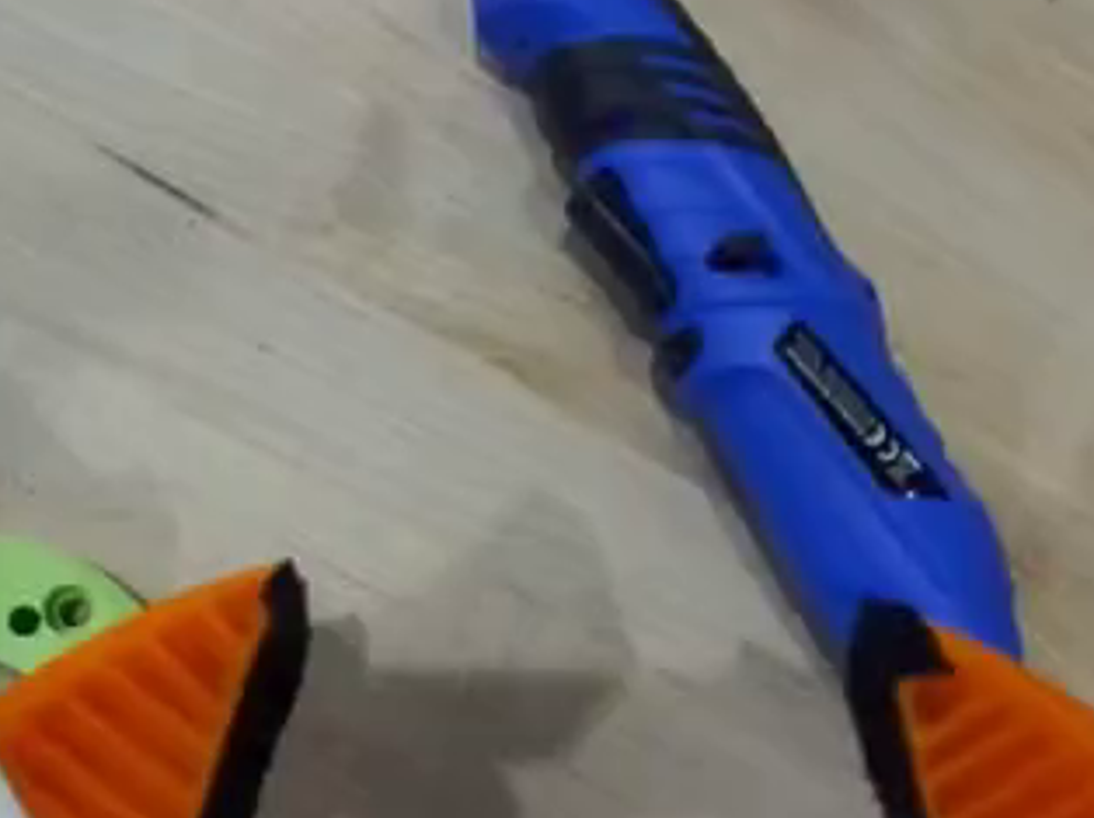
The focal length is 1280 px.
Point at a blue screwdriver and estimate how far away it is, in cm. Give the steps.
Position in the image: (750, 301)
Edge pixels: (657, 360), (844, 258)
Span in the image = sqrt((844 - 657)**2 + (360 - 258)**2) = 213 px
Real span ~ 4.8 cm
Distance from the camera = focal length * real span / span in the image = 1280 * 4.8 / 213 = 28.8 cm
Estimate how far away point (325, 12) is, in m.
0.313
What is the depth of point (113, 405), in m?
0.290
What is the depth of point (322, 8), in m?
0.313
